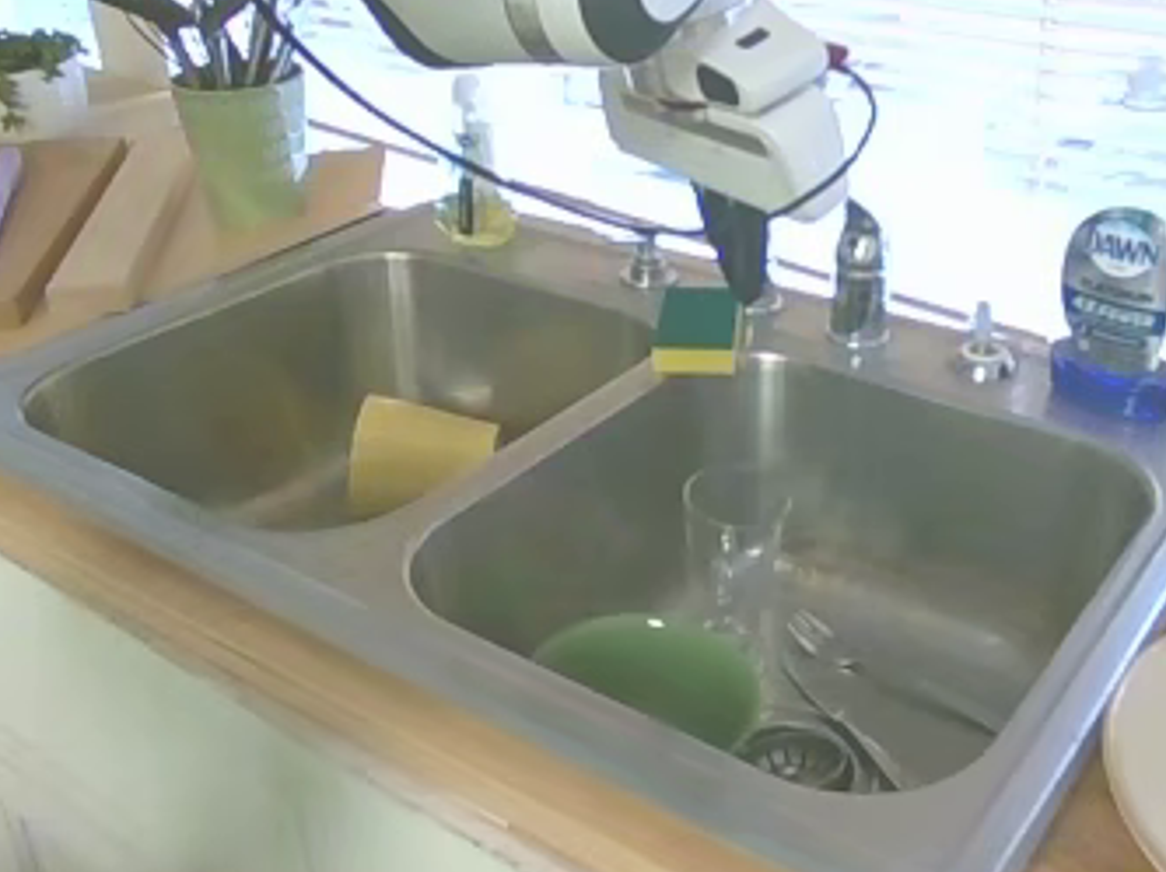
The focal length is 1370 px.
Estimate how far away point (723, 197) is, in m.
0.875
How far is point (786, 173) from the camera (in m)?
0.778
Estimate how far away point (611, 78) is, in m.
0.891
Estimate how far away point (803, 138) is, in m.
0.775
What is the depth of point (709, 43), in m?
0.775
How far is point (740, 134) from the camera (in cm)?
80.7
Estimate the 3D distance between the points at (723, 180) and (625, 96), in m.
0.100
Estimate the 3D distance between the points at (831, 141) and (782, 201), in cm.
4.6
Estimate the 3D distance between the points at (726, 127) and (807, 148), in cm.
6.1
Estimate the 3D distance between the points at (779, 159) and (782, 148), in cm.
0.7
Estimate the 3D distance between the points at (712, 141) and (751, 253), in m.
0.095
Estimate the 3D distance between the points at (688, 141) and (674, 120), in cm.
1.6
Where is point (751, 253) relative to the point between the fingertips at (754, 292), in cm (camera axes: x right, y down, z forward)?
-0.4, -2.4, -3.6
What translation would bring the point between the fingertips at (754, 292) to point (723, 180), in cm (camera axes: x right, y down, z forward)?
-2.3, -6.7, -8.7
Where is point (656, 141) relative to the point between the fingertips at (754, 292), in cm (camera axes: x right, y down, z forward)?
-6.5, -9.6, -4.5
